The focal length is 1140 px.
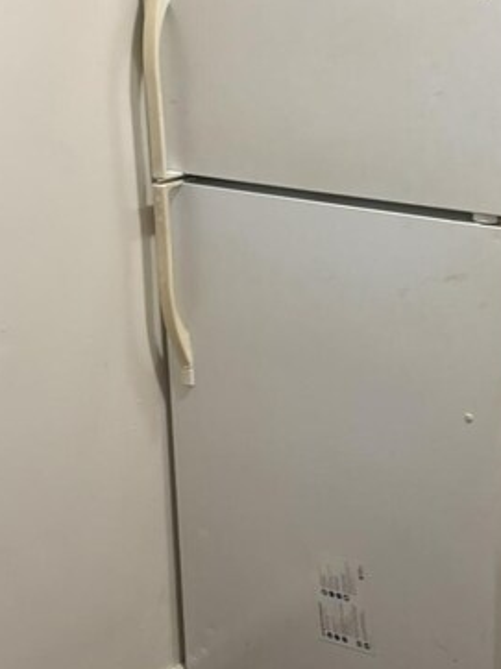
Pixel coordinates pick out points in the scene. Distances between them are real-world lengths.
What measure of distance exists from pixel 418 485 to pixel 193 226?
0.56 metres

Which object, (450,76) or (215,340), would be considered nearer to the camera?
(450,76)

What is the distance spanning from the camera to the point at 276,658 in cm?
200

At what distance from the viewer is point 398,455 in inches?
67.7

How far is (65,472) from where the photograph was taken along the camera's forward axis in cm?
190

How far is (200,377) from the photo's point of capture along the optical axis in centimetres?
196

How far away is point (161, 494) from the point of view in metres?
2.08

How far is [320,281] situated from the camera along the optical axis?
1.73m

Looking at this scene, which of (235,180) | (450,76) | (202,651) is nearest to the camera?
(450,76)

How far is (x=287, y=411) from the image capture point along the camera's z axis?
1.85 m

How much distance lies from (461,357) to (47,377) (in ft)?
2.17

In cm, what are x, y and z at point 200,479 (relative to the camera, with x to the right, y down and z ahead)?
(-9, 26, 203)

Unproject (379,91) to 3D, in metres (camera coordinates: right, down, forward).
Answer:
(0.18, -0.34, 1.57)

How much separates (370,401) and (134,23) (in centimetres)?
72

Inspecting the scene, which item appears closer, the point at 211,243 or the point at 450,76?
the point at 450,76

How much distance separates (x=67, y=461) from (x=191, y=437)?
23 centimetres

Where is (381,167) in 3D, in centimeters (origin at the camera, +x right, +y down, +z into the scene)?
(18, -24, 160)

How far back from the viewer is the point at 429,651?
5.81 feet

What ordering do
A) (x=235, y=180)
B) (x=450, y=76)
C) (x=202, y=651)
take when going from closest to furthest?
(x=450, y=76), (x=235, y=180), (x=202, y=651)

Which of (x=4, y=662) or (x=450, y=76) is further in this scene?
(x=4, y=662)

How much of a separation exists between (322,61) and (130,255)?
1.63 ft

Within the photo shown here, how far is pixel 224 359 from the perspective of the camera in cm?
191

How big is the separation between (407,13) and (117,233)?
63 cm
